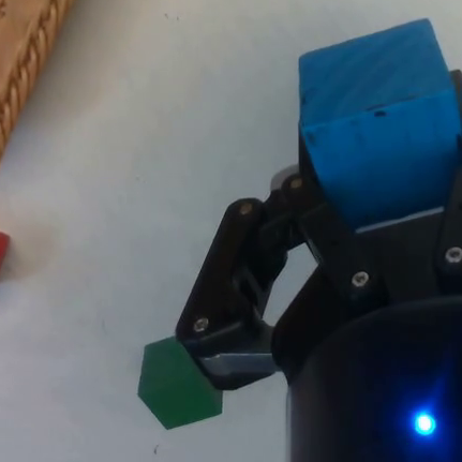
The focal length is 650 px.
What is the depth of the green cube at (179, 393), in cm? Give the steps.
Physical span ≈ 6.9 cm
Endpoints: (145, 353), (201, 419)
Apparent span = √((201 − 145)² + (419 − 353)²) = 87 px
Depth = focal length × physical span / apparent span = 650 × 6.9 / 87 = 51.6 cm
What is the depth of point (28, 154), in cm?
42.3
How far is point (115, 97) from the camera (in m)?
0.403
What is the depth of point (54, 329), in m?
0.517
